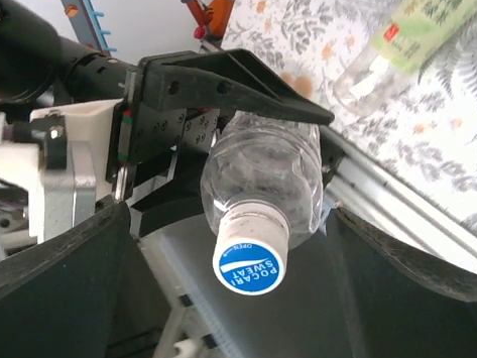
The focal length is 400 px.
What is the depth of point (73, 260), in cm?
9.5
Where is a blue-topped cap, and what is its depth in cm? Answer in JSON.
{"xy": [250, 255], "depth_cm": 15.3}
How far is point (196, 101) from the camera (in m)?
0.213
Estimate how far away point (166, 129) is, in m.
0.236
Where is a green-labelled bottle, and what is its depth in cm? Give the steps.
Location: (422, 17)
Edges: (399, 6), (441, 44)
Apparent span = sqrt((441 - 399)**2 + (44 - 6)**2) = 57 px
Physical span ~ 5.9 cm
Depth = focal length * physical span / apparent span = 400 * 5.9 / 57 = 41.4 cm
